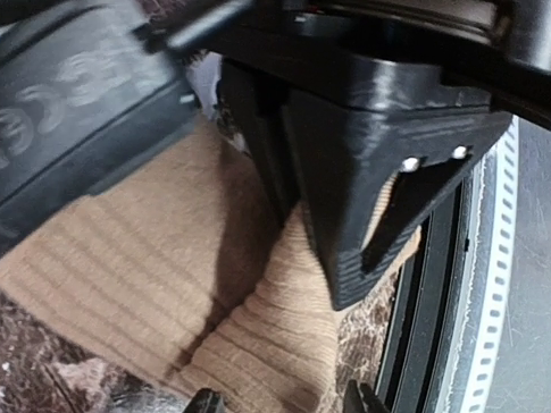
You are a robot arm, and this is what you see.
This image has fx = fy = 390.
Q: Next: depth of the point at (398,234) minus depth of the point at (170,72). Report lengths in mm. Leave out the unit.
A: 65
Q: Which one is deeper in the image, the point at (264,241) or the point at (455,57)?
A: point at (264,241)
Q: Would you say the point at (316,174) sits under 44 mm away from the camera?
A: no
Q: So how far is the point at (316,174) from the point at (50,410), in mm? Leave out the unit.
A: 102
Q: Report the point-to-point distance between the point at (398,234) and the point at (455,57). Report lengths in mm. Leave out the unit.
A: 62
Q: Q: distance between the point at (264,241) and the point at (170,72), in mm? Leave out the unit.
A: 86
